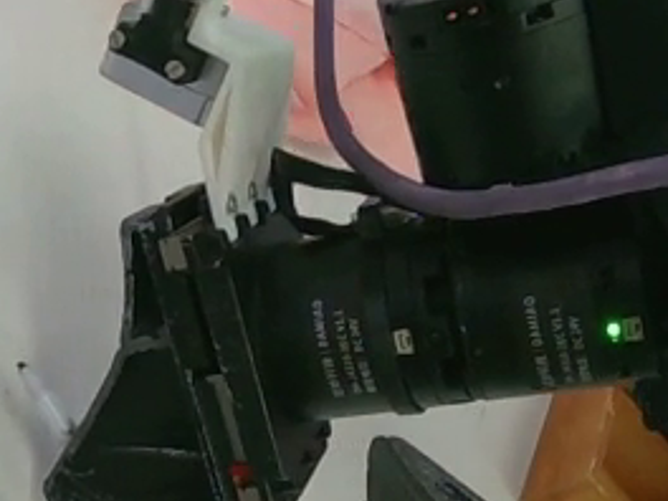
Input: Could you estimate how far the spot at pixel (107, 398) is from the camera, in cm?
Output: 31.3 centimetres
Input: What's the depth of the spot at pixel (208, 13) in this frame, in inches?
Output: 10.7 inches
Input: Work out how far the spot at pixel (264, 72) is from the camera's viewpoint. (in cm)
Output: 28.4 centimetres
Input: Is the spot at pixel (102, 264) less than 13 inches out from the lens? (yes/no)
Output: no
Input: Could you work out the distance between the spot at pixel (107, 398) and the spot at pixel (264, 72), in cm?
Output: 11.5 centimetres
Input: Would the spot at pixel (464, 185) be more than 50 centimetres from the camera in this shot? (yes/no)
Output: no
